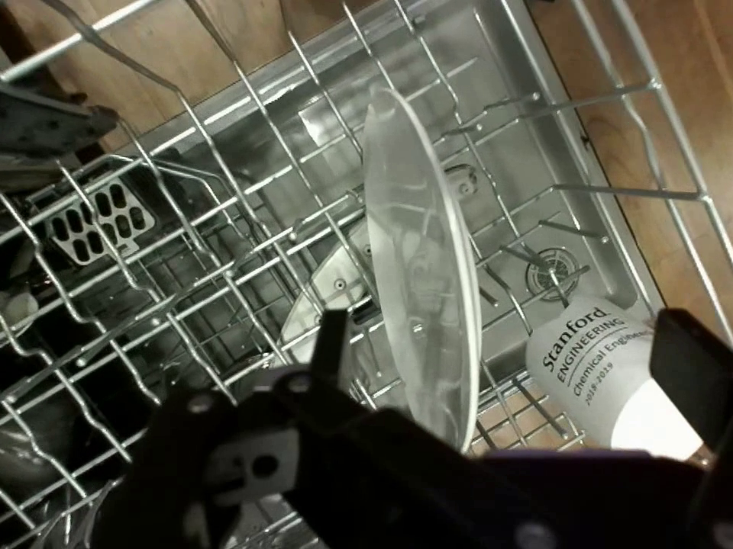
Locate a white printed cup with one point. [581, 374]
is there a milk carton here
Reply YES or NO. NO
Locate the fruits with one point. fruits not found
